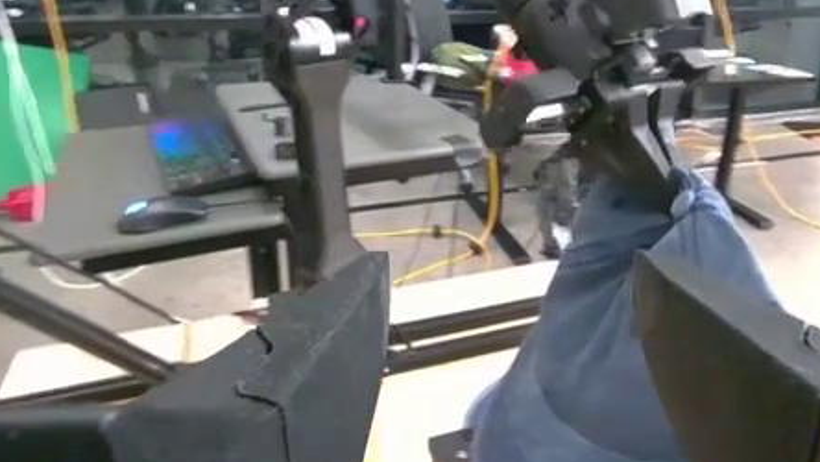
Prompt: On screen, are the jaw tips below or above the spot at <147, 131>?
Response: In the 2D image, the jaw tips are below the spot at <147, 131>.

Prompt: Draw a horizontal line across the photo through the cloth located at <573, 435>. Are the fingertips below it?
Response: No.

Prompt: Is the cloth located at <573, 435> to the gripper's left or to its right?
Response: Right, I think.

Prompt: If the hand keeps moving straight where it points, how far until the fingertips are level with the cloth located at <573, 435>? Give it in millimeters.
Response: Around 190 mm to go.

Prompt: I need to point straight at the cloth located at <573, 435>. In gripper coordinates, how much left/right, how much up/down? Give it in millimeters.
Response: Move 56 mm right and 226 mm down.

